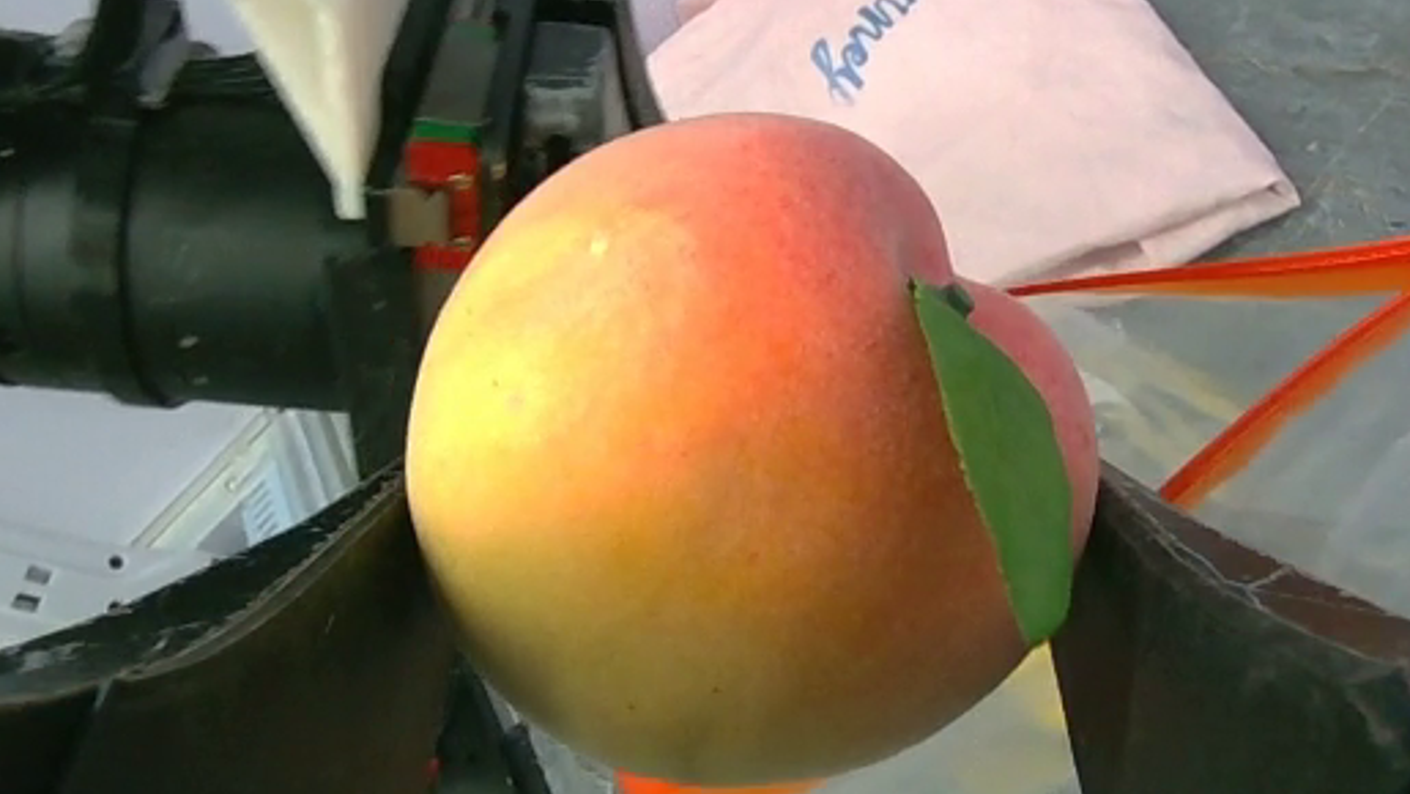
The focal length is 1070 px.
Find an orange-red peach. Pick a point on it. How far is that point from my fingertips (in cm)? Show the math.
Where the fingertips would meet: pixel (753, 453), depth ≈ 14.9 cm
Orange-red peach: pixel (713, 439), depth ≈ 9.2 cm
Forward = object depth - fingertip depth = 9.2 - 14.9 = -5.7 cm
Right of the fingertips ≈ -0.3 cm
Down from the fingertips ≈ -0.8 cm
Distance = √(forward² + right² + down²) = √((-5.7)² + (-0.3)² + (-0.8)²) = 5.8 cm
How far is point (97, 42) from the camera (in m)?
0.157
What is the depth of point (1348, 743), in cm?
6.1
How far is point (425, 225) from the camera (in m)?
0.136
